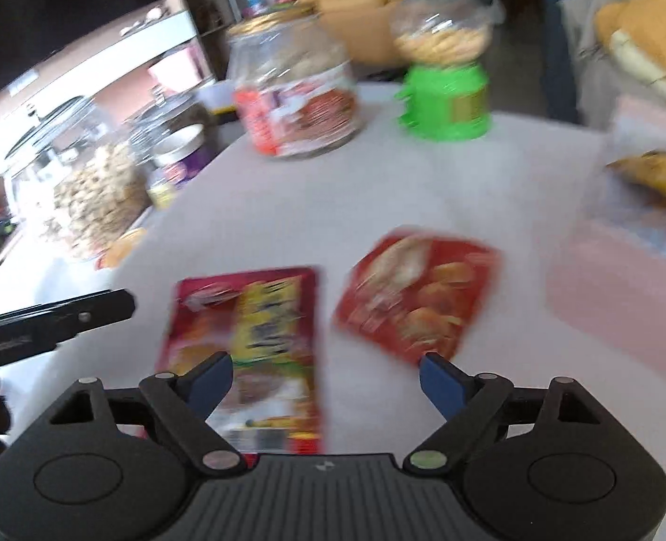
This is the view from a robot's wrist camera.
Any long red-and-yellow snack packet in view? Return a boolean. True
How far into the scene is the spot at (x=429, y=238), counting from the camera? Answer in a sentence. The camera depth at the spot at (x=429, y=238) is 20.2 centimeters.
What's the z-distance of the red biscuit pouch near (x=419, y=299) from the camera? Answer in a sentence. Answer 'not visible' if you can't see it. In camera coordinates, the red biscuit pouch near (x=419, y=299) has a depth of 17.6 centimeters.
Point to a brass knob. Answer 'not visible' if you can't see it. not visible
